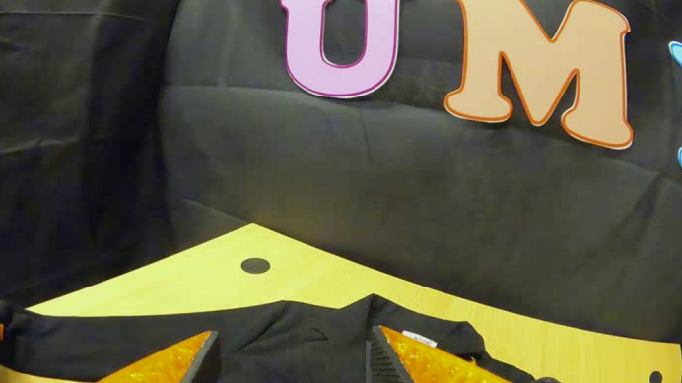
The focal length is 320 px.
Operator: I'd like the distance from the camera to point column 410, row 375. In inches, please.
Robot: 3.8 inches
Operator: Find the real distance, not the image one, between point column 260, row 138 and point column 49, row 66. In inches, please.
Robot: 27.3 inches
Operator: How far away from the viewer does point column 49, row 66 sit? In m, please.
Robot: 0.569 meters
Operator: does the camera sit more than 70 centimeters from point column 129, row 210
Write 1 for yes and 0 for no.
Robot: 1
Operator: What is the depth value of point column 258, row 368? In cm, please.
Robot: 30.9 centimeters
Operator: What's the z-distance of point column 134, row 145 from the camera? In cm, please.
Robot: 87.1 centimeters
